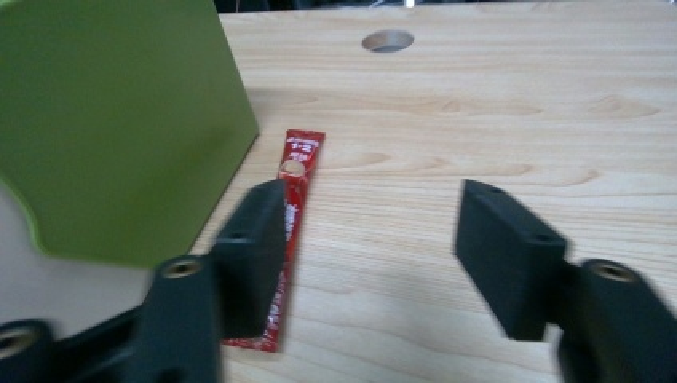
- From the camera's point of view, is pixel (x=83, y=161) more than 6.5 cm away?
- yes
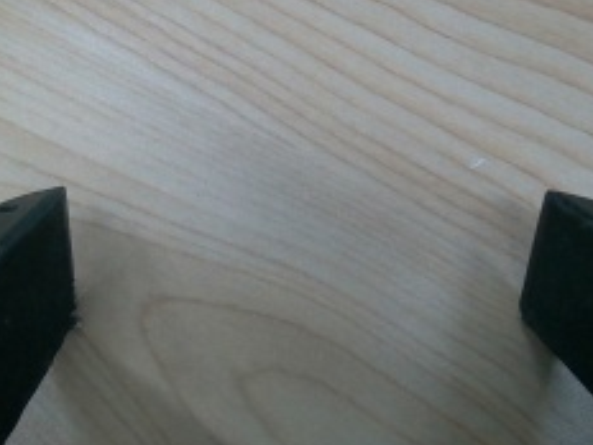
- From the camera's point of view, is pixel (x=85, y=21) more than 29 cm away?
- no
